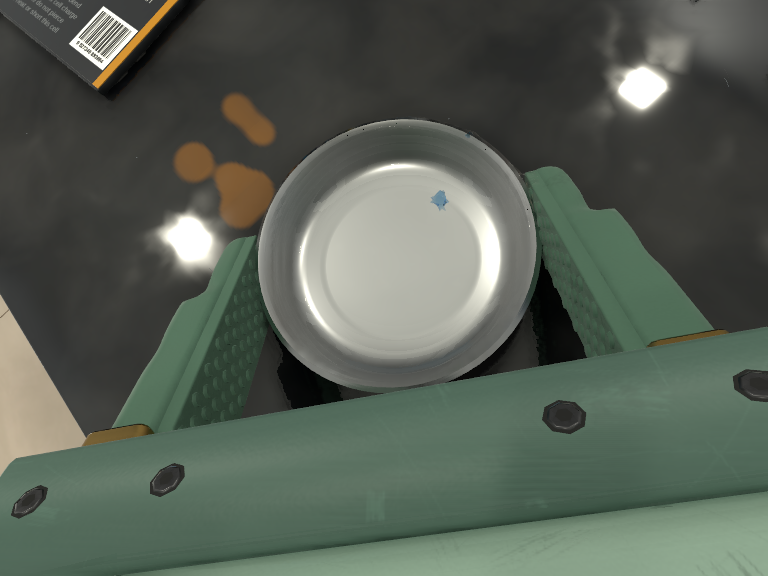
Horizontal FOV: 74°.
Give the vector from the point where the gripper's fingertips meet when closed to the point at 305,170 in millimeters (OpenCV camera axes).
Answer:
(-26, -19, 0)

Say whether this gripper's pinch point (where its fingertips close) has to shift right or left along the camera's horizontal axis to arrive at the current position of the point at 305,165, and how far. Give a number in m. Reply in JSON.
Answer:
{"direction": "left", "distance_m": 0.026}

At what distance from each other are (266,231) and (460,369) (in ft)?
0.225

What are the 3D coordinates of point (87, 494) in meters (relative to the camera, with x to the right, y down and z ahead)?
(-0.039, 0.027, 0.067)

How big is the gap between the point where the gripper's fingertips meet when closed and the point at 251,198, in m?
0.057

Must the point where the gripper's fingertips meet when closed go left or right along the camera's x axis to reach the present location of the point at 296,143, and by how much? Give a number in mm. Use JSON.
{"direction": "left", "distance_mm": 34}

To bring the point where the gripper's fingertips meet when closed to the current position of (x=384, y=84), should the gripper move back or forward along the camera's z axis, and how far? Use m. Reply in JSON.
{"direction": "forward", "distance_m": 0.025}

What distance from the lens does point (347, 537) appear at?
0.176 feet

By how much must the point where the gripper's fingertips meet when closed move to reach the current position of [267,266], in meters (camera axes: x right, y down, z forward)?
(-0.037, 0.010, -0.006)

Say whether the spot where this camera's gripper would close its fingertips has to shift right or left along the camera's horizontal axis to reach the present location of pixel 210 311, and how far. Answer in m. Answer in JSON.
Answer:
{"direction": "left", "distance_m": 0.045}

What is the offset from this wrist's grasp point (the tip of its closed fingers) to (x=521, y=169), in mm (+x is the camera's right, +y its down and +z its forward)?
(41, -21, 7)

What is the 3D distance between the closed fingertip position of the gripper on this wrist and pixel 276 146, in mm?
60

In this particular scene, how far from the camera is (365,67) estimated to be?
18.0 cm

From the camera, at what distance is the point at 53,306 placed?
0.181m

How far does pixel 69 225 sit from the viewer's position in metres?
0.189

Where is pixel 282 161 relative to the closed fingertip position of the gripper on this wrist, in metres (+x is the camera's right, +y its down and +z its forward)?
(-0.038, -0.028, 0.026)

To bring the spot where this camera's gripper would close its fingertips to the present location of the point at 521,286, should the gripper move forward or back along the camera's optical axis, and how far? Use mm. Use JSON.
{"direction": "back", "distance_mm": 21}

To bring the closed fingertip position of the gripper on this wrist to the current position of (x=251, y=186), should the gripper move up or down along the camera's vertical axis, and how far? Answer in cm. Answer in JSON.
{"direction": "up", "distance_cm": 1.9}
